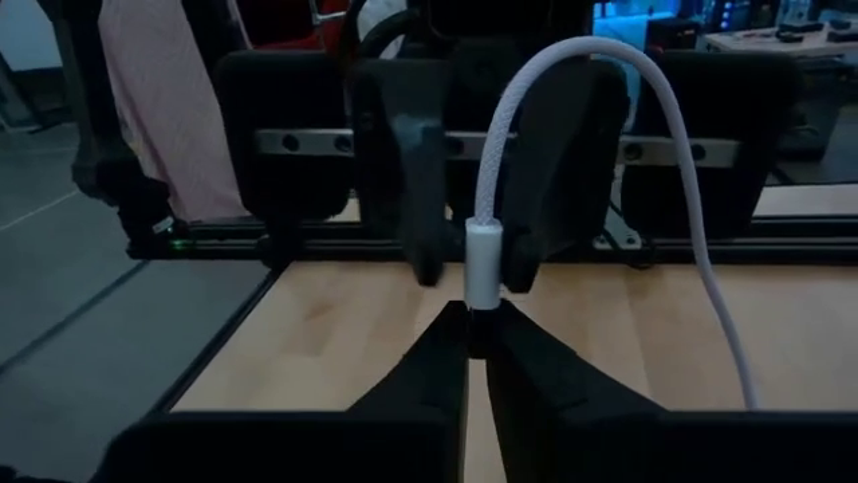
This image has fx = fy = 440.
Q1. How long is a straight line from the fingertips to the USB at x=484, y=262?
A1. 21 mm.

